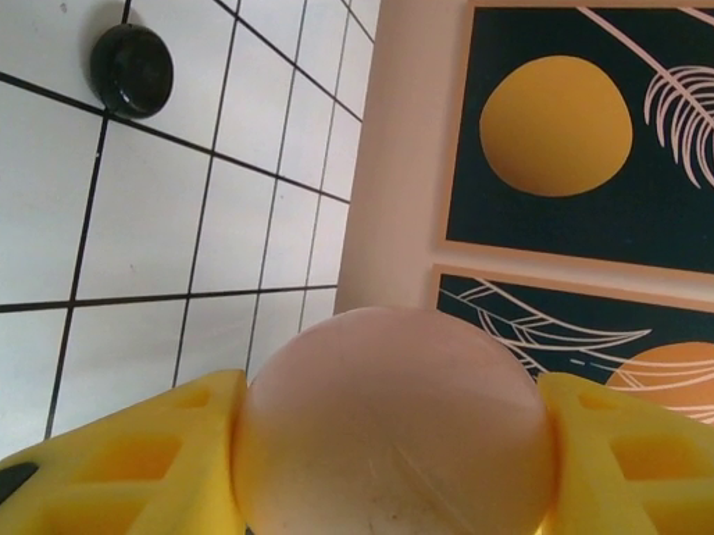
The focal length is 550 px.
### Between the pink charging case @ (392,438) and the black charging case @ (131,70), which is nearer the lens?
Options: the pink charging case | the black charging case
the pink charging case

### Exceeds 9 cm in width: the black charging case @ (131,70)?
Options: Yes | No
No

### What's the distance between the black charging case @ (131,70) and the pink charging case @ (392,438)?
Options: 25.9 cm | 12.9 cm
25.9 cm

